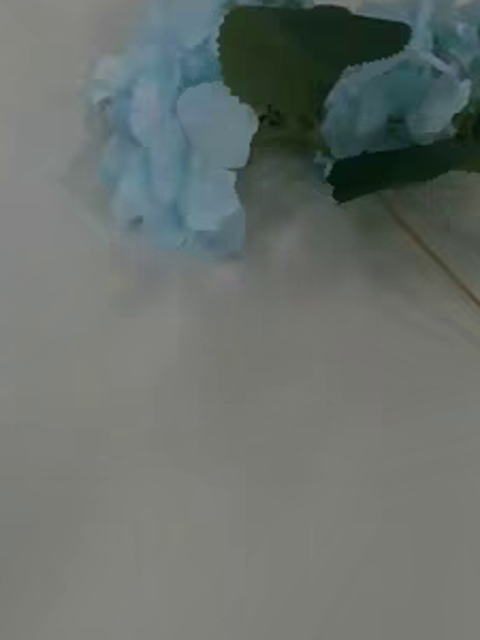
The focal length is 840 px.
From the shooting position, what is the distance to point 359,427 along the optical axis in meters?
0.378

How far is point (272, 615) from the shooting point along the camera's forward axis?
0.323 metres

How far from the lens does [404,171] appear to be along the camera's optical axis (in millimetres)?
425

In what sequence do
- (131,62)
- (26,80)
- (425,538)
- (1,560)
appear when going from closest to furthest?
(1,560), (425,538), (131,62), (26,80)

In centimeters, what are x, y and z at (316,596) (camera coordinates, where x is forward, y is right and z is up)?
(33.1, 3.1, -11.2)

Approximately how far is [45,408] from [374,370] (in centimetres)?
15.0

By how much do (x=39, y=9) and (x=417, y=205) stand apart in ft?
0.758

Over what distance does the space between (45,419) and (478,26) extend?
29.9cm

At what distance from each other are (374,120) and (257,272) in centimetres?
9.9

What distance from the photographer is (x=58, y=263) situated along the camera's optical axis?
39.4 cm

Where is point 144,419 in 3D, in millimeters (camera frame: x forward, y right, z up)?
(359, -40, -42)

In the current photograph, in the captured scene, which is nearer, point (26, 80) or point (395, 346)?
point (395, 346)

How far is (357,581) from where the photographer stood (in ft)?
1.106

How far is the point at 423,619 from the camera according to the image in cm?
33.3

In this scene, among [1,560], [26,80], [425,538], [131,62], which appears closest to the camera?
[1,560]

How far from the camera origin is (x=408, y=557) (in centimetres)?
34.7

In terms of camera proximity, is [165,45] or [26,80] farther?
[26,80]

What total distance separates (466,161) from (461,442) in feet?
0.496

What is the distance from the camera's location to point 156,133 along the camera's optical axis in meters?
0.384

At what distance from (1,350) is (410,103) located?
22.8 centimetres

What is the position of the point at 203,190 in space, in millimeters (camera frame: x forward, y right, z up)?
(388, -15, 58)

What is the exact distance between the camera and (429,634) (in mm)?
330

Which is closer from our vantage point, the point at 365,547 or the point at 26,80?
the point at 365,547
